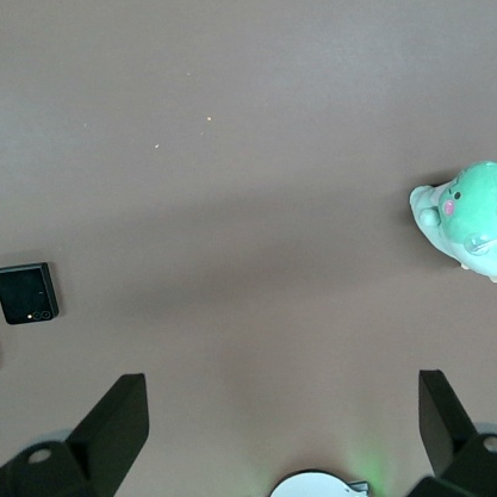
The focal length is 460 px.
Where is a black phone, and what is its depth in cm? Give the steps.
Location: (23, 285)
Edges: (19, 265), (32, 322)
Size in the image = √((32 - 19)² + (322 - 265)²) = 58 px
Actual size ≈ 8.6 cm
Depth = focal length × actual size / size in the image = 460 × 8.6 / 58 = 68.2 cm
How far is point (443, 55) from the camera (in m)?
0.600
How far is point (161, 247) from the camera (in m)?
0.653
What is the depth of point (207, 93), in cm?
60.9
